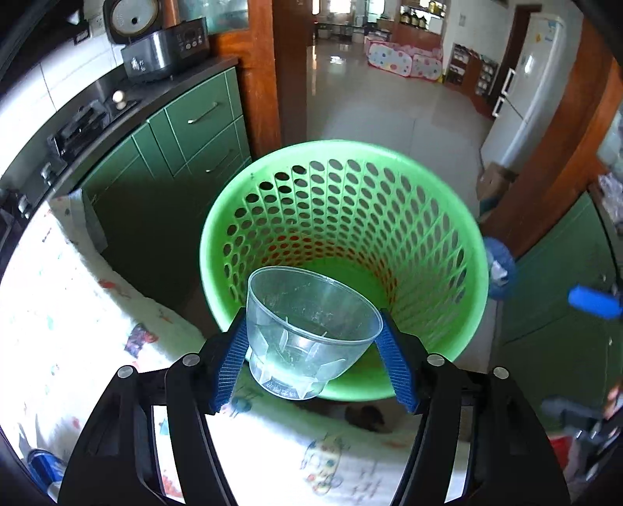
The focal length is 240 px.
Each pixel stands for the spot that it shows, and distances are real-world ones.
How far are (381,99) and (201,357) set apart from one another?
8.628 feet

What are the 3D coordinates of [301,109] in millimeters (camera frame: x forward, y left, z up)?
(984, 55, 664)

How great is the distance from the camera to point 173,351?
13.7 centimetres

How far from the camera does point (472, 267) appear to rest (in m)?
0.196

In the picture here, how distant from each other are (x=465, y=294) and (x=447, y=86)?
407.4 centimetres

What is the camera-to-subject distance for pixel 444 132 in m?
1.761

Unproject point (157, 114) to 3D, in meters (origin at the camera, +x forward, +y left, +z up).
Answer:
(0.461, 0.413, 0.364)

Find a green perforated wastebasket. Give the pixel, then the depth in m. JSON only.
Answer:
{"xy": [479, 272], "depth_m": 0.189}

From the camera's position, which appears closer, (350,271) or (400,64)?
(350,271)

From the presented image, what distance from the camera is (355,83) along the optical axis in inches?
88.87

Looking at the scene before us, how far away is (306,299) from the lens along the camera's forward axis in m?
0.143

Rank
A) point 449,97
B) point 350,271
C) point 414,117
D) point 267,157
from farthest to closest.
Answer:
point 449,97 → point 414,117 → point 350,271 → point 267,157

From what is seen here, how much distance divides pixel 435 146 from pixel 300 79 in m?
1.298

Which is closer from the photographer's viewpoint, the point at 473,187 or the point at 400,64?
the point at 473,187

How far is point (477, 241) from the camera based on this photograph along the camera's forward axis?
0.680 feet

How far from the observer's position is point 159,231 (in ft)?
2.140

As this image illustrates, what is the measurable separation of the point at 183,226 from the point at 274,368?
2.631 ft

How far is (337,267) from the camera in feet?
1.438

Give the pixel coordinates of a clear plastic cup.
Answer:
[300, 350]
